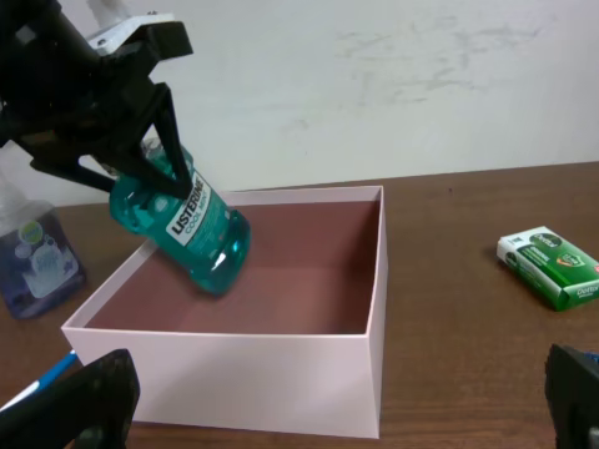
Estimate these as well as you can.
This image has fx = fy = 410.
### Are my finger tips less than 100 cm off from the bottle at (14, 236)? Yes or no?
yes

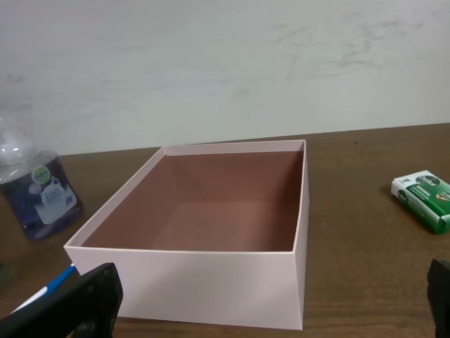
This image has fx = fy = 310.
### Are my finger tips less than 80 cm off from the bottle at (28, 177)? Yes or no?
yes

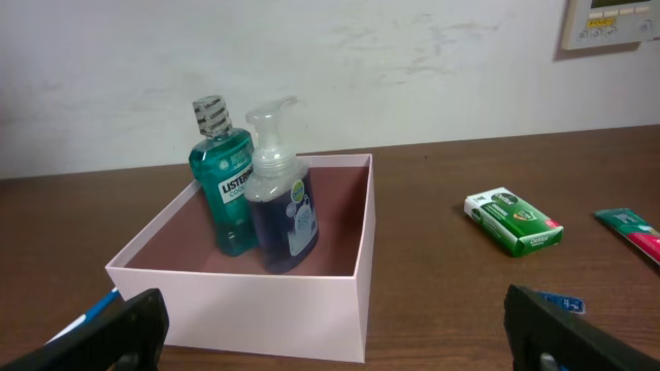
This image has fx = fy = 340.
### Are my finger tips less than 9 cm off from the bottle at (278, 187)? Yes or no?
no

